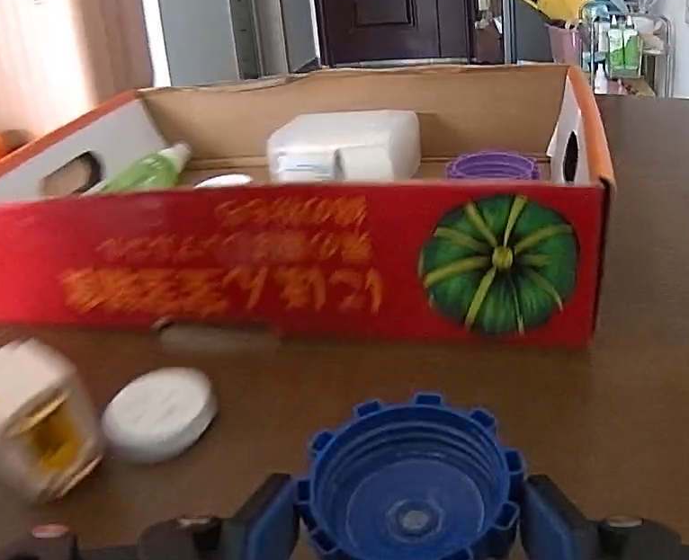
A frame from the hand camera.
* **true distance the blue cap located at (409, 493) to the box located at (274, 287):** 14.8 cm
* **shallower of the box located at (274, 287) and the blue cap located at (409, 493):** the blue cap
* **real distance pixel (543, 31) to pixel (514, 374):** 285.7 cm
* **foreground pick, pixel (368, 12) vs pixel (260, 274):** pixel (260, 274)
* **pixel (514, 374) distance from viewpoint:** 24.3 cm
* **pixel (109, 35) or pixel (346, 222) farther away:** pixel (109, 35)
